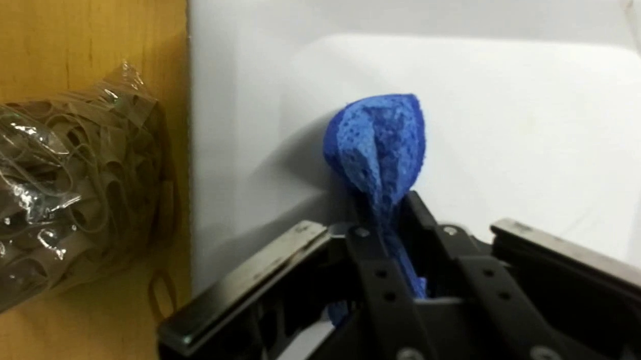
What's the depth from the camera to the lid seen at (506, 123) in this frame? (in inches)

About 7 in.

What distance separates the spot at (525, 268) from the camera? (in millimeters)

About 118 mm.

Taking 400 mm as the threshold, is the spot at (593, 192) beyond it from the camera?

No.

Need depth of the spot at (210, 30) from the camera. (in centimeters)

About 17 cm.

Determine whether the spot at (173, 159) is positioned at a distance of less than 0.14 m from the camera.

No.

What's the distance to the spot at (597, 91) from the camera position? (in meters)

About 0.18 m.

